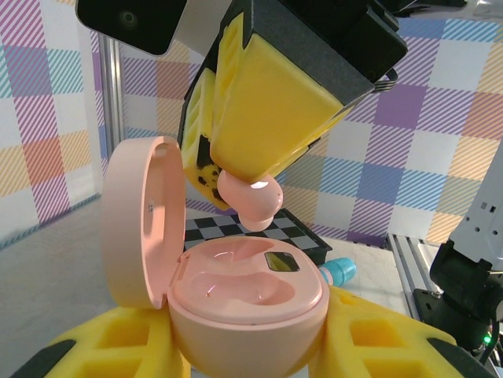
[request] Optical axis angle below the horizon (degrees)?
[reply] 22 deg
